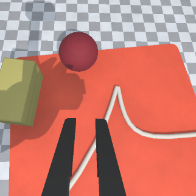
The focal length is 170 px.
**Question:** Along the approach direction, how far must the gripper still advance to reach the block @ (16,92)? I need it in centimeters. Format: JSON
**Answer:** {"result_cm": 7.7}

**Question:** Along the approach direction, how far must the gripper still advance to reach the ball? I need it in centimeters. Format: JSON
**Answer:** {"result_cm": 12.7}

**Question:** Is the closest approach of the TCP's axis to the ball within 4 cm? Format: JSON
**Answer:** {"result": true}

